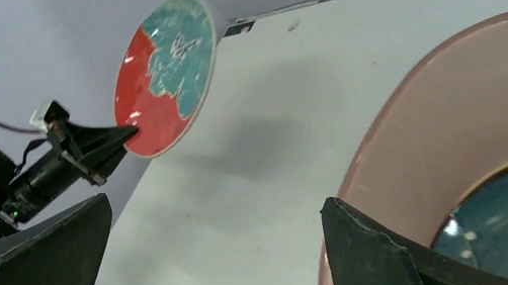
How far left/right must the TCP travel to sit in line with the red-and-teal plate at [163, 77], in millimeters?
left by 87 mm
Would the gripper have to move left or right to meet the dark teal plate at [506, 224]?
right
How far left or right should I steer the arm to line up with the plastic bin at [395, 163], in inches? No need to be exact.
right by 6 in
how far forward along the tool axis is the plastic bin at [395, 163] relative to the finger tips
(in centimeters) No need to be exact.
around 13 cm
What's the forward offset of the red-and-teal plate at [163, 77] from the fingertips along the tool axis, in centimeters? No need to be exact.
around 33 cm
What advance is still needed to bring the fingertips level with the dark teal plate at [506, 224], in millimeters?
around 86 mm
